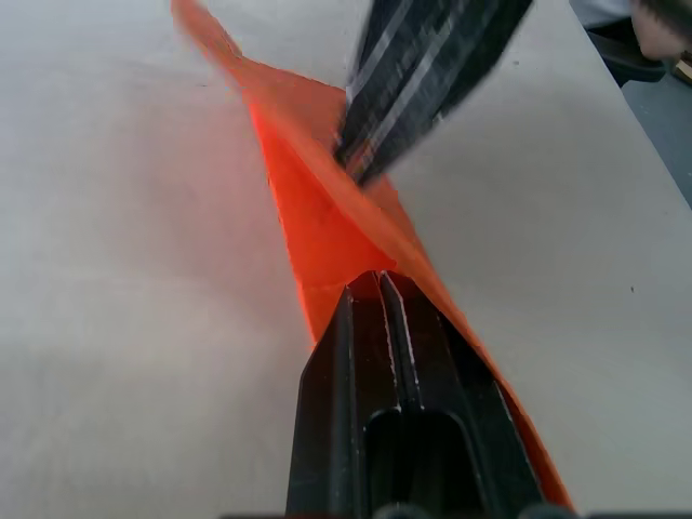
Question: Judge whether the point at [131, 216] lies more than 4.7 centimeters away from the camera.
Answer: yes

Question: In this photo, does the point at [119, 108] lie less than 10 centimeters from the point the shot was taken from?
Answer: no

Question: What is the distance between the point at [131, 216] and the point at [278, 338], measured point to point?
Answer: 5.1 centimeters

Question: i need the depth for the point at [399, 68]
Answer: 8.6 centimeters

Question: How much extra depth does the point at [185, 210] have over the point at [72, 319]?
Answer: 2.1 centimeters

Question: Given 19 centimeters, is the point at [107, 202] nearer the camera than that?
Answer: yes

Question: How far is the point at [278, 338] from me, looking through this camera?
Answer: 9.8 centimeters

